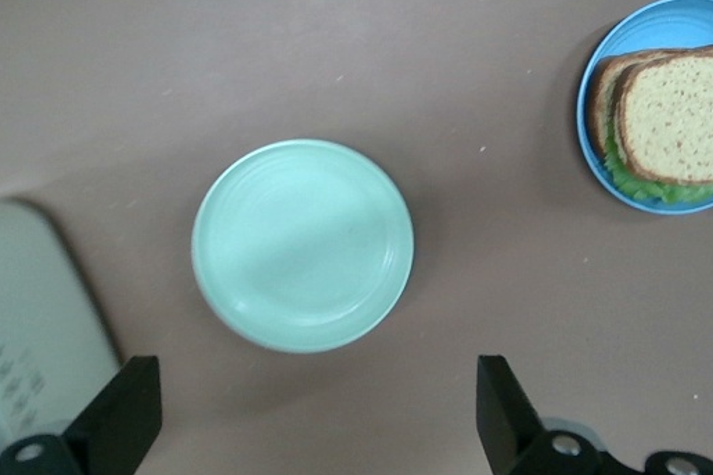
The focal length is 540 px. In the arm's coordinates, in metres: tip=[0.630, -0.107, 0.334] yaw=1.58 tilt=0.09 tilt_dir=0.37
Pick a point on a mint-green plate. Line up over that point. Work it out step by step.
Mint-green plate: at (302, 248)
Where the gripper would land: (331, 169)
Error right in the image ≈ -0.030 m
Error up in the image ≈ -0.076 m
Image right, in the arm's axes = (cos(yaw), sin(yaw)) = (cos(1.58), sin(1.58)) = (-0.009, 1.000)
Image up, in the arm's axes = (-sin(yaw), cos(yaw)) = (-1.000, -0.009)
Move = error right × image right + error up × image up = -0.030 × (-0.009, 1.000) + (-0.076) × (-1.000, -0.009) = (0.076, -0.029) m
Target = tip + move = (0.630, -0.107) + (0.076, -0.029) = (0.706, -0.136) m
Distance to move = √(0.076² + (-0.029)²) = 0.081 m
Lined up to begin with (within 0.02 m)? 0.081 ≥ 0.02, so no
